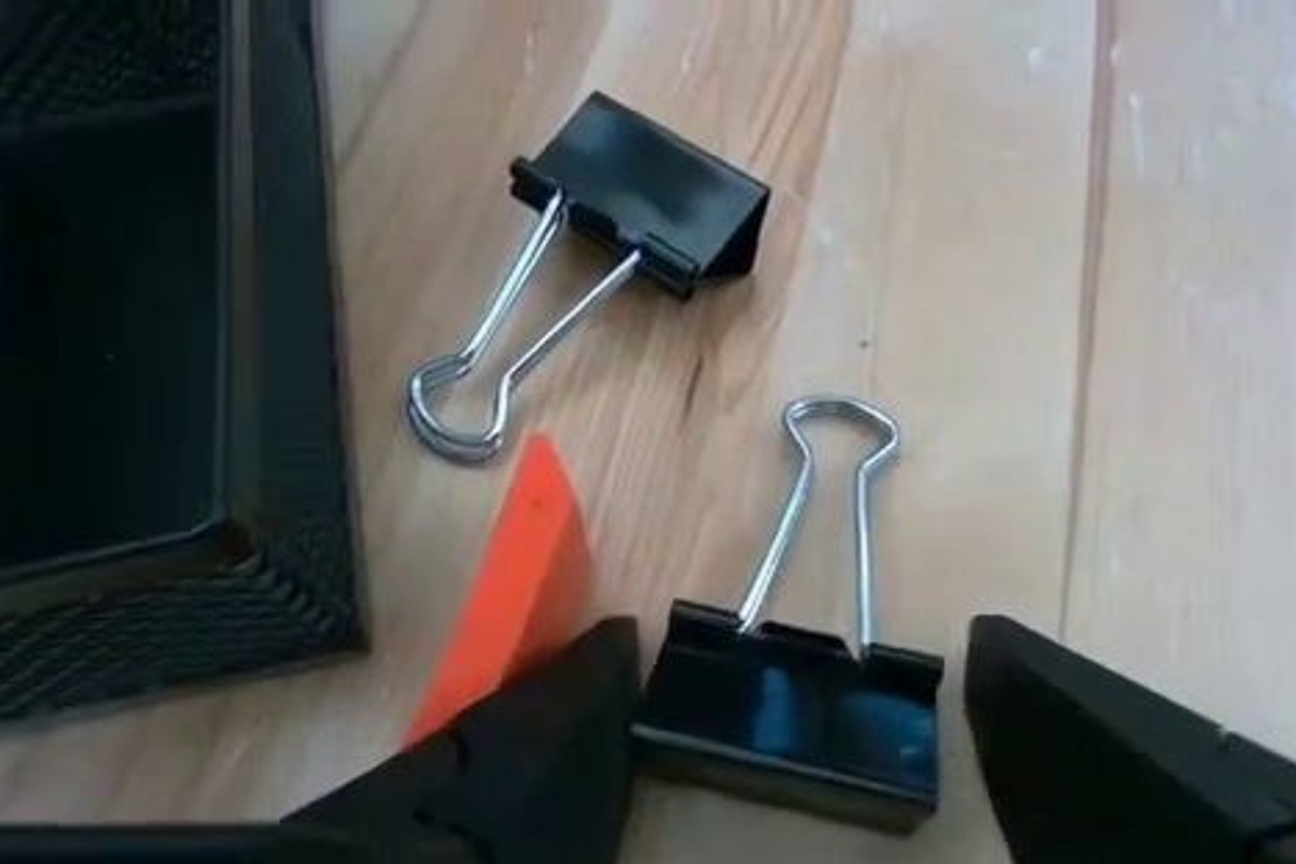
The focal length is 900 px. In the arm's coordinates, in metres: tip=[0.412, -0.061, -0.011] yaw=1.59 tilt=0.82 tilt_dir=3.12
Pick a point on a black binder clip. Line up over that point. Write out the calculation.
Black binder clip: pixel (787, 721)
Spot straight below the gripper: (812, 662)
Error right in the picture ~ -0.004 m
Error up in the picture ~ -0.009 m
Picture right, in the arm's axes = (cos(yaw), sin(yaw)) = (cos(1.59), sin(1.59)) = (-0.019, 1.000)
Picture up, in the arm's axes = (-sin(yaw), cos(yaw)) = (-1.000, -0.019)
Move = error right * picture right + error up * picture up = -0.004 * (-0.019, 1.000) + (-0.009) * (-1.000, -0.019) = (0.009, -0.004) m
Target = tip + move = (0.412, -0.061) + (0.009, -0.004) = (0.421, -0.065) m
Distance to move = sqrt(0.009**2 + (-0.004)**2) = 0.010 m
Lined up to begin with (within 0.02 m)? 0.010 < 0.02, so yes
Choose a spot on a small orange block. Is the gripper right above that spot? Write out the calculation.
Small orange block: pixel (522, 618)
Spot straight below the gripper: (812, 662)
Error right in the picture ~ -0.032 m
Error up in the picture ~ -0.001 m
Picture right, in the arm's axes = (cos(yaw), sin(yaw)) = (cos(1.59), sin(1.59)) = (-0.019, 1.000)
Picture up, in the arm's axes = (-sin(yaw), cos(yaw)) = (-1.000, -0.019)
Move = error right * picture right + error up * picture up = -0.032 * (-0.019, 1.000) + (-0.001) * (-1.000, -0.019) = (0.002, -0.032) m
Target = tip + move = (0.412, -0.061) + (0.002, -0.032) = (0.414, -0.093) m
Distance to move = sqrt(0.002**2 + (-0.032)**2) = 0.032 m
Lined up (within 0.02 m)? 0.032 >= 0.02, so no
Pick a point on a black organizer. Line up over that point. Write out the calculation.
Black organizer: pixel (37, 530)
Spot straight below the gripper: (812, 662)
Error right in the picture ~ -0.100 m
Error up in the picture ~ 0.016 m
Picture right, in the arm's axes = (cos(yaw), sin(yaw)) = (cos(1.59), sin(1.59)) = (-0.019, 1.000)
Picture up, in the arm's axes = (-sin(yaw), cos(yaw)) = (-1.000, -0.019)
Move = error right * picture right + error up * picture up = -0.100 * (-0.019, 1.000) + 0.016 * (-1.000, -0.019) = (-0.014, -0.100) m
Target = tip + move = (0.412, -0.061) + (-0.014, -0.100) = (0.398, -0.161) m
Distance to move = sqrt((-0.014)**2 + (-0.100)**2) = 0.101 m
Lined up to begin with (within 0.02 m)? 0.101 >= 0.02, so no
